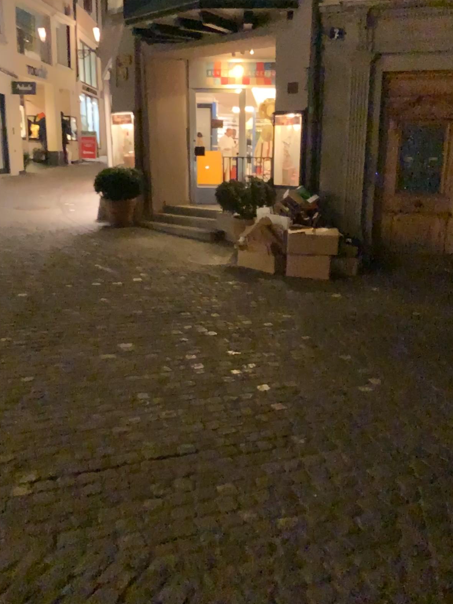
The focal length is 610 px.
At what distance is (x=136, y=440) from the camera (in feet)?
9.81

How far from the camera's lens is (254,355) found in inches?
169

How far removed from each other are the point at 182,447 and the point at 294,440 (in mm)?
557

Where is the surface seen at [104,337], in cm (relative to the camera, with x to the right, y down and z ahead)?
(-90, 27, 456)

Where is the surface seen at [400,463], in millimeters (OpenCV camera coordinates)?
(806, 752, 2812)

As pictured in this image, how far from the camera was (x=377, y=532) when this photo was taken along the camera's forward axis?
2.28 metres

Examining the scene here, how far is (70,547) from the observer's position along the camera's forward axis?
2190 mm

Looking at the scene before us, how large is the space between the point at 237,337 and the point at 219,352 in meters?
0.38

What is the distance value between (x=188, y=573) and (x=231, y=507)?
16.9 inches

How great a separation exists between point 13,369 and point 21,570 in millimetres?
2008

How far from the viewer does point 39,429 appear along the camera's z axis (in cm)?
309

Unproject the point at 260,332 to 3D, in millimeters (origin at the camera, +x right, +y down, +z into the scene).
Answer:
(266, 241, 4840)

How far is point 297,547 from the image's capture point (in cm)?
220

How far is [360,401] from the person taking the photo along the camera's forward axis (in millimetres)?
3554

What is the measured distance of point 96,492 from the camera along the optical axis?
8.31 ft

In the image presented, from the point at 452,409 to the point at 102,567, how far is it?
2218 millimetres

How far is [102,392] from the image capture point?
11.7 feet
